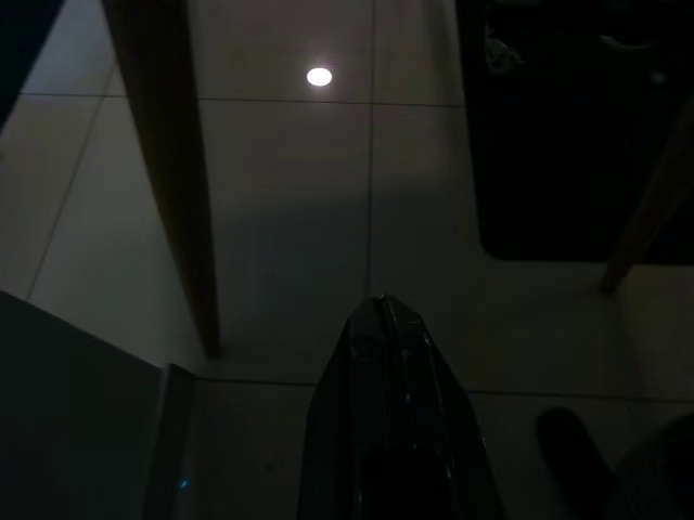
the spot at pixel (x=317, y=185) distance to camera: 84 centimetres
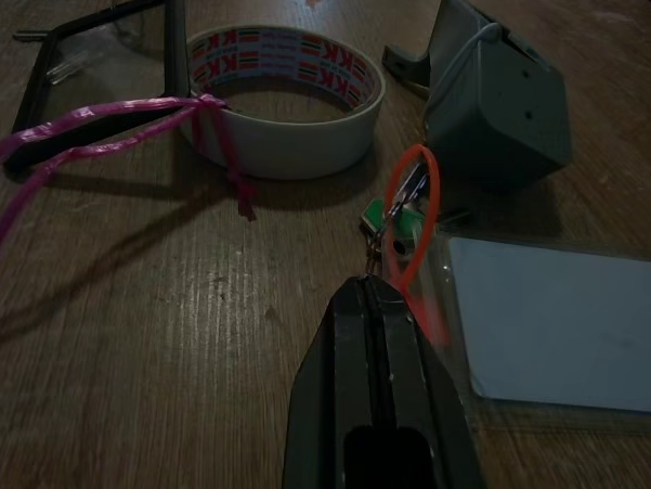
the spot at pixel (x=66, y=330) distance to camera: 15 centimetres
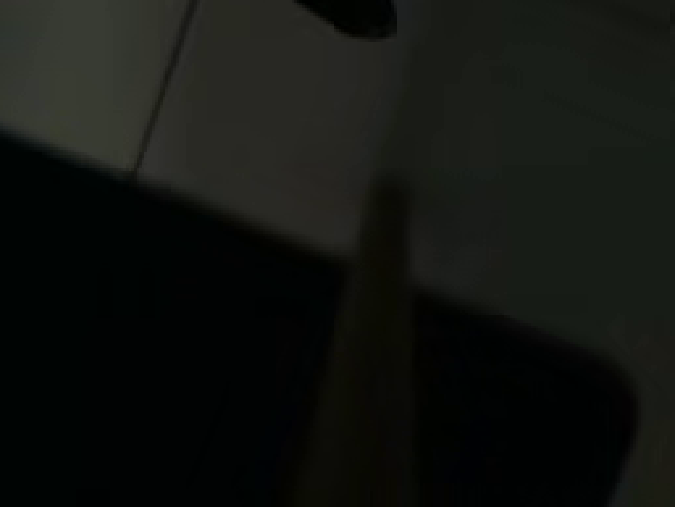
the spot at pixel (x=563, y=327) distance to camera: 71 centimetres
